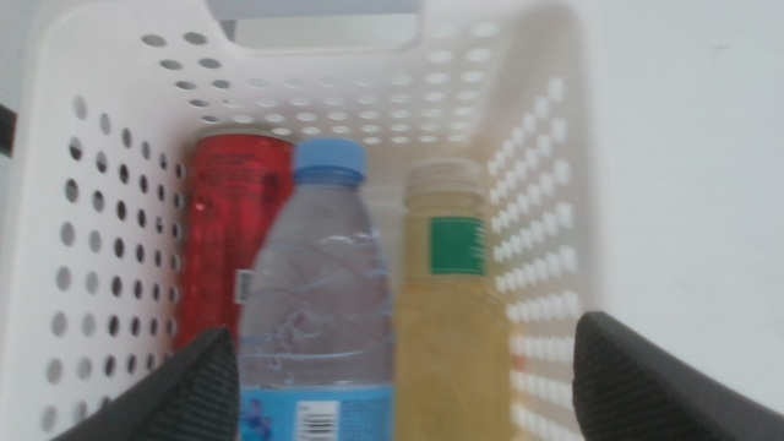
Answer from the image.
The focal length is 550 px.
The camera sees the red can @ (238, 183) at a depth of 269 mm.
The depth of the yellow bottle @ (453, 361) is 238 mm.
